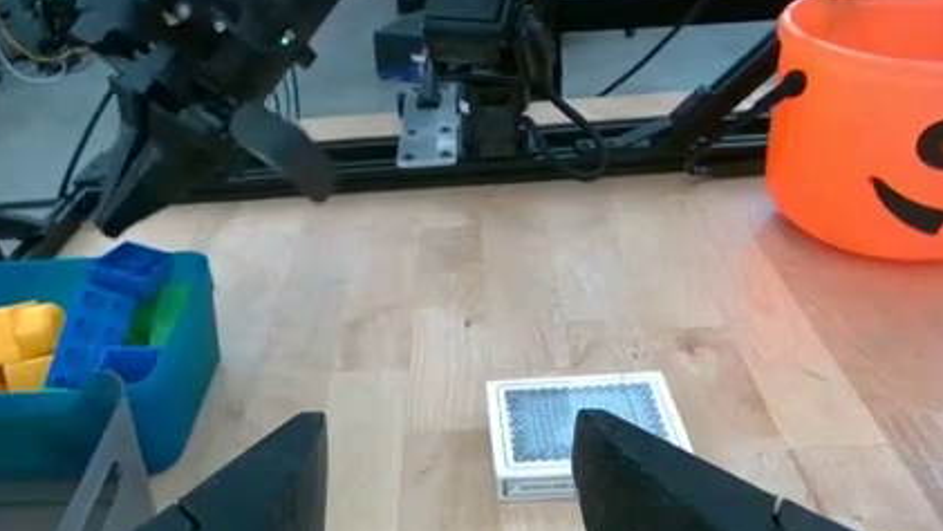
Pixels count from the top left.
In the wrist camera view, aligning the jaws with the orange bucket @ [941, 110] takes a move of 28.7 cm to the right and 2.4 cm up.
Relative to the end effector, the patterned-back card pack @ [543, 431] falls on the right.
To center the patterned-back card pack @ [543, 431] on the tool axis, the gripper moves 7.0 cm to the right and 12.2 cm down.
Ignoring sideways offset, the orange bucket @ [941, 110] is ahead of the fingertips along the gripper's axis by 29.6 cm.
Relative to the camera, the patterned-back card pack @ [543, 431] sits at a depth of 35.3 cm.
